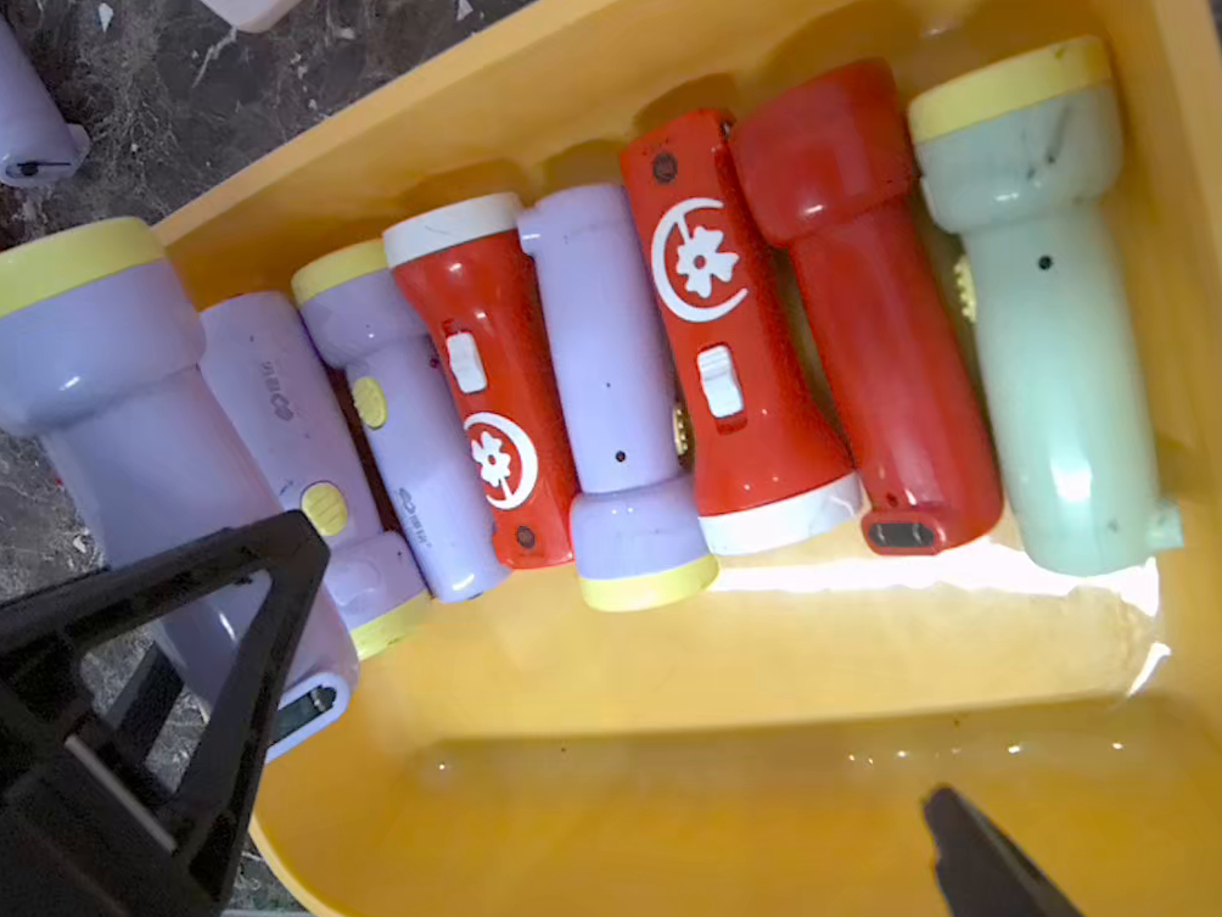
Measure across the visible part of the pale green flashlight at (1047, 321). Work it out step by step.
Real size ≈ 11.8 cm
Opposite edges: (1004, 60), (1090, 574)
Size in pixels = √((1090 − 1004)² + (574 − 60)²) = 521 px
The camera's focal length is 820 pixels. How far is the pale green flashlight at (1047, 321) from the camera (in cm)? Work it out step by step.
Depth = focal length × real size ÷ size in pixels = 820 × 11.8 ÷ 521 = 18.6 cm
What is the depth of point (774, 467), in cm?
22.6
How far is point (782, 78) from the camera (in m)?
0.239
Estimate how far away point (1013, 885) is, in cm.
7.8
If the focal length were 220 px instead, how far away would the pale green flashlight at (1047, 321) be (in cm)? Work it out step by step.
Depth = focal length × real size ÷ size in pixels = 220 × 11.8 ÷ 521 = 5.0 cm
